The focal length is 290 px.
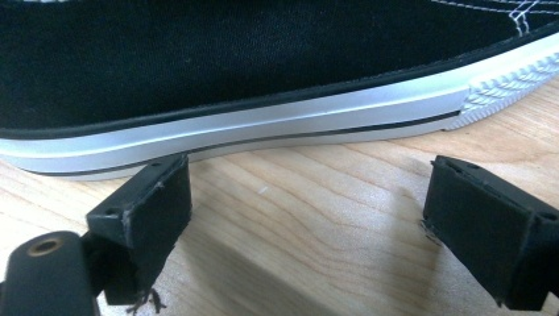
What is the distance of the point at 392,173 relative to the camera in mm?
108

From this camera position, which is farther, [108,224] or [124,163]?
[124,163]

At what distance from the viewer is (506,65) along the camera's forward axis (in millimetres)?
92

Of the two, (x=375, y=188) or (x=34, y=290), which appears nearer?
(x=34, y=290)

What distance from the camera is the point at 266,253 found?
0.313 feet

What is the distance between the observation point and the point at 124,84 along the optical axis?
0.261 feet

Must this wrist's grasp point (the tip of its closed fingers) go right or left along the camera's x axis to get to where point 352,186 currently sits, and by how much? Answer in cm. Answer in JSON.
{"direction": "right", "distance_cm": 1.8}

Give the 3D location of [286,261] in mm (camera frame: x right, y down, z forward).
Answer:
(3, 34, 94)

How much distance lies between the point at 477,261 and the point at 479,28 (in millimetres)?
71

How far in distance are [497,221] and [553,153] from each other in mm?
77

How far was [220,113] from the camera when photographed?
0.085 meters

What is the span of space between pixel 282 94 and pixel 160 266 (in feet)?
0.187

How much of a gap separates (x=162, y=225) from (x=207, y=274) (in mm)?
30

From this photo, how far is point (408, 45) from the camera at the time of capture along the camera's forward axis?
86mm

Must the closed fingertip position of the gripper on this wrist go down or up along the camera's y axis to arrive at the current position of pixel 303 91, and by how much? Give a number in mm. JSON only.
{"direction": "up", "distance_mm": 26}

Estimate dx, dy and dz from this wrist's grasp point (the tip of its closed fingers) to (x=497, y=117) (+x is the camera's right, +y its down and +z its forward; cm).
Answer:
(8.3, -2.3, 0.7)

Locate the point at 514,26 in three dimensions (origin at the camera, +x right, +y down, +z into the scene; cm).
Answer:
(7.6, -4.2, 9.2)

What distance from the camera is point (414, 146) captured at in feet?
0.370

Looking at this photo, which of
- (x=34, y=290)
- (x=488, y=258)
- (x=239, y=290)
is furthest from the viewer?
(x=239, y=290)

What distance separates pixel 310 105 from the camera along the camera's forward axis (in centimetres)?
8.8

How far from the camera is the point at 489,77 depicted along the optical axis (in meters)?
0.092

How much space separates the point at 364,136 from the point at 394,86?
0.078 feet

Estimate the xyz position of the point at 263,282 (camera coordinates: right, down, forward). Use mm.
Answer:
(-5, 40, 91)

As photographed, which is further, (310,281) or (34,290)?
(310,281)

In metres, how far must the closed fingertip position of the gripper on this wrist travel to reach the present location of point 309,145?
0.012

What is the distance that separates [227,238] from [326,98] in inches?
2.24

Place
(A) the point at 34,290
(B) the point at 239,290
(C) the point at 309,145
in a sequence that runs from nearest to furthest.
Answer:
(A) the point at 34,290 → (B) the point at 239,290 → (C) the point at 309,145
